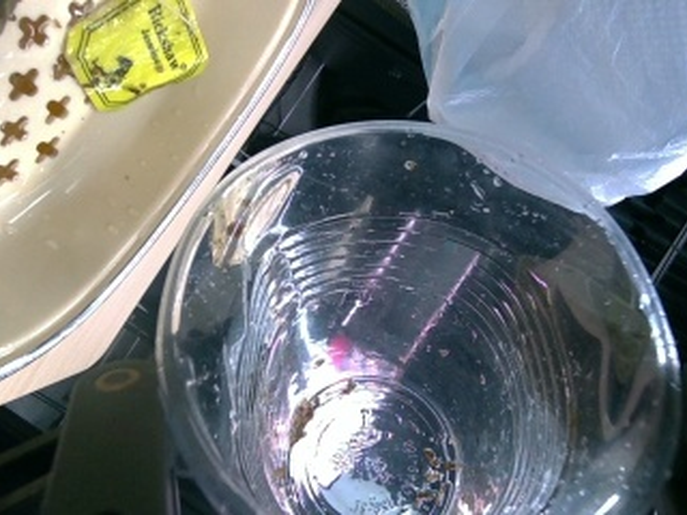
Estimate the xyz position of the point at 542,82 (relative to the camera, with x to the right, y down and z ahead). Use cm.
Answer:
(8.4, -7.4, 19.6)

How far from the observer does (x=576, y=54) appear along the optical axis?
0.182 meters

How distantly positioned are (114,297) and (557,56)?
1.530 ft

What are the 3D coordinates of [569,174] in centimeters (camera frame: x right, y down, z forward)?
(10.8, -3.9, 22.0)

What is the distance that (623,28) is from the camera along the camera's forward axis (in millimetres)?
170

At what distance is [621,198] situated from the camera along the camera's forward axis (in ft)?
0.739

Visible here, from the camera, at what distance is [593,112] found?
19.3cm

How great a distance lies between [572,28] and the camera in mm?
178

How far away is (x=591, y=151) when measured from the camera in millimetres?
205

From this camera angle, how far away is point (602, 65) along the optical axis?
0.180 metres

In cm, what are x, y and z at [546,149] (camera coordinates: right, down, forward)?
(9.5, -5.1, 21.7)

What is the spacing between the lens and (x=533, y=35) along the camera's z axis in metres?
0.186

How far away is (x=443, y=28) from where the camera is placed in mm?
206

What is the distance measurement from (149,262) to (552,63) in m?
0.451
